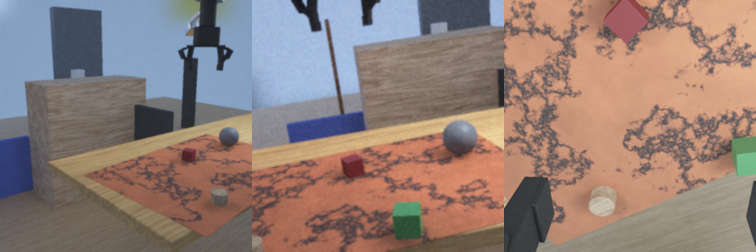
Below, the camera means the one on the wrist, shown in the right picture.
The depth of the cylinder near (602, 201) is 47.0 cm.
Straight-line distance, the cube near (626, 19) to the block near (748, 156): 21.6 cm.
Between the cylinder near (602, 201) and the spot at (718, 54), the distance is 24.9 cm.
The distance between the lens and the block near (748, 156) is 40.3 cm.
